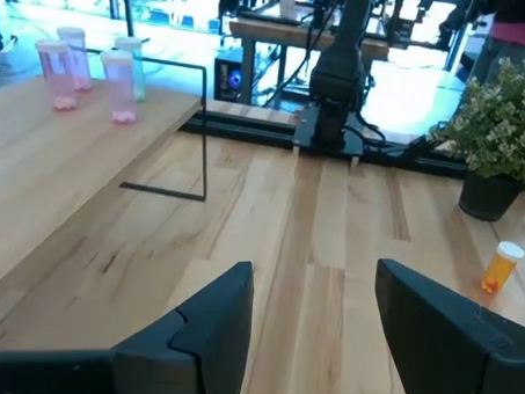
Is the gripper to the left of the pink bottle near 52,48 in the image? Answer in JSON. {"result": false}
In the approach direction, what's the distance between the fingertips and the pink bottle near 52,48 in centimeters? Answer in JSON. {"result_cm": 26.8}
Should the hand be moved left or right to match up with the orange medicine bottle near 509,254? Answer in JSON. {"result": "right"}
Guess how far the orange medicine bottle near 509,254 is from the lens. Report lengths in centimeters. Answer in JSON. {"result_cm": 40.5}
